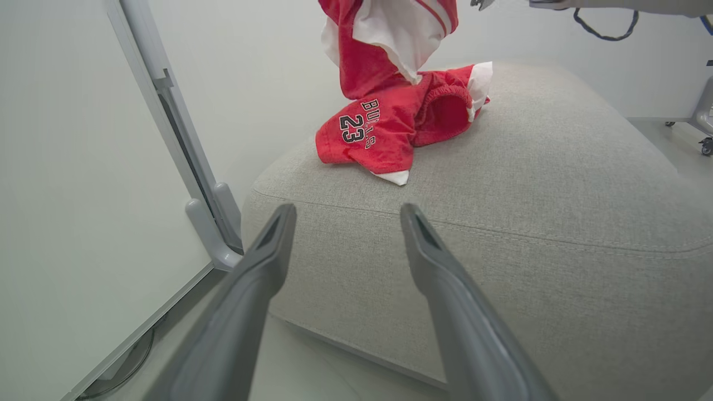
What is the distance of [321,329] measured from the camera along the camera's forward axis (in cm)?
40.5

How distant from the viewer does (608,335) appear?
20.7 cm

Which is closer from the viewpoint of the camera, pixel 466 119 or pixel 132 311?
pixel 466 119

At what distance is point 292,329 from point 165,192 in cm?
37.9

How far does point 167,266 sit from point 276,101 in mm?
510

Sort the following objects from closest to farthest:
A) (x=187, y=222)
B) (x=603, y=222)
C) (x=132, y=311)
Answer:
(x=603, y=222), (x=132, y=311), (x=187, y=222)

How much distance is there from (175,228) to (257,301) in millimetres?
607

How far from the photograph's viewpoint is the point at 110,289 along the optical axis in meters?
0.460

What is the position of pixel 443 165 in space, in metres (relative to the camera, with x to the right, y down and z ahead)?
(0.098, -0.031, 0.307)

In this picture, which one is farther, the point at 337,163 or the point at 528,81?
the point at 528,81

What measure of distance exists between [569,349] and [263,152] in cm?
74.8

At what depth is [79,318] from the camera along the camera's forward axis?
420 millimetres

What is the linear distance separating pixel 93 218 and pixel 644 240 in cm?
69.8

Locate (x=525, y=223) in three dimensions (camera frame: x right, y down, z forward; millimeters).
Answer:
(147, 27, 235)

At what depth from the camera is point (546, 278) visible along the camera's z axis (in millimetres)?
220

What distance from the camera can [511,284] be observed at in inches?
9.12

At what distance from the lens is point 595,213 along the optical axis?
0.732ft

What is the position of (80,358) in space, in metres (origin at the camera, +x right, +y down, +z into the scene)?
(-0.463, 0.279, 0.423)

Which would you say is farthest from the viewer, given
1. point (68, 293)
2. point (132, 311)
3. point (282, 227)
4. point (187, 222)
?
point (187, 222)

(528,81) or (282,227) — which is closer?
(282,227)

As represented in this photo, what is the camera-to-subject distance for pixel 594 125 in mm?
327

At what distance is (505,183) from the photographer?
26.6 cm

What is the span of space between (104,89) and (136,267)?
32.1 cm
